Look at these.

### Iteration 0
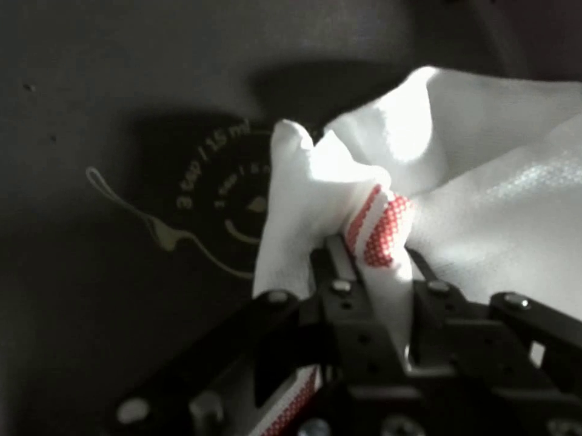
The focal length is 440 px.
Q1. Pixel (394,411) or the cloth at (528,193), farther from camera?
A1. the cloth at (528,193)


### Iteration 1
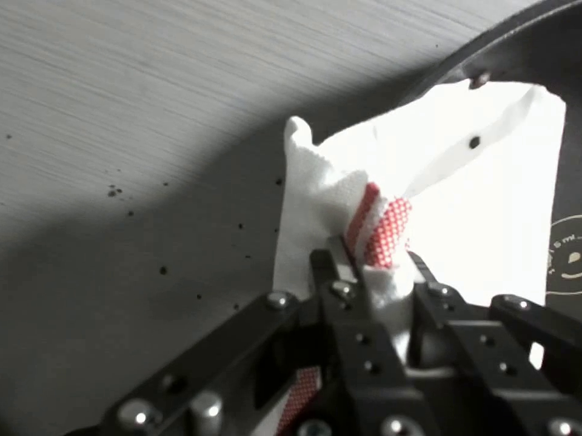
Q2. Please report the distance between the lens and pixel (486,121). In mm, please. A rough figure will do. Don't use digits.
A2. one hundred eighty-two millimetres

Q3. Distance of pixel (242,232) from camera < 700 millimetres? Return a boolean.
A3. true

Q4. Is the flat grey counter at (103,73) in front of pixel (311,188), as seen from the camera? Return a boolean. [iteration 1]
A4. false

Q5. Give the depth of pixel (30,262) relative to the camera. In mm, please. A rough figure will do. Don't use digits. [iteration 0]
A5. one hundred sixty-three millimetres

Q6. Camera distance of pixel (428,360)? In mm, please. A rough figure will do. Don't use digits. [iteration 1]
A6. one hundred twenty-two millimetres

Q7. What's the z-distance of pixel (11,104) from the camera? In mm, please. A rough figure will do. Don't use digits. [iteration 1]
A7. two hundred sixty-four millimetres

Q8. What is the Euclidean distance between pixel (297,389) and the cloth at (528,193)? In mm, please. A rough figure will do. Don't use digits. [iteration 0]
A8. one hundred twenty-three millimetres

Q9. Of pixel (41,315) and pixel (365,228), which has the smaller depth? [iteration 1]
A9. pixel (365,228)

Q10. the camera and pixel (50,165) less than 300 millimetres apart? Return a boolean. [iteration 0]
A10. true

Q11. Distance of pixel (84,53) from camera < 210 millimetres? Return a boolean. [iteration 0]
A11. true

